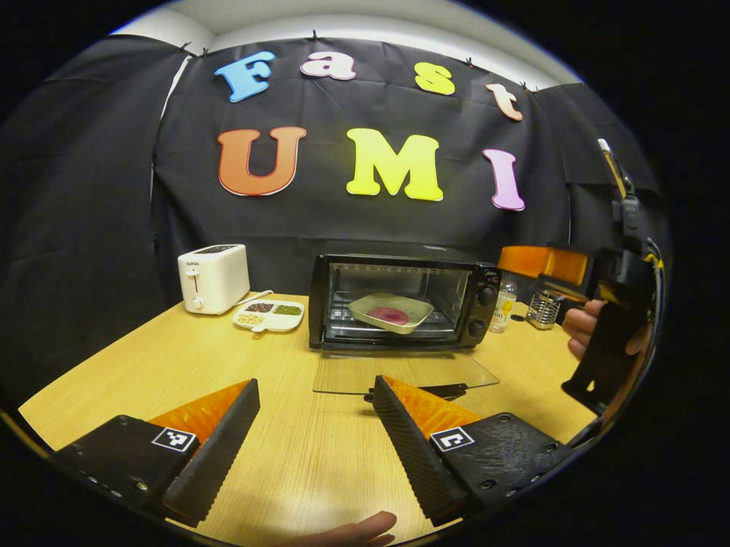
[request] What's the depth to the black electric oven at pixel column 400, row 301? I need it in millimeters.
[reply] 509 millimeters.
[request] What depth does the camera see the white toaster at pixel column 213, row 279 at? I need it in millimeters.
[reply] 454 millimeters.
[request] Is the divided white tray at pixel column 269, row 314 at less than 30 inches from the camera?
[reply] Yes.
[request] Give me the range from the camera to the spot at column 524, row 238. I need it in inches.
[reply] 32 inches.
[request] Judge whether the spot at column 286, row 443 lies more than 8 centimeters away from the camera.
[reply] Yes.
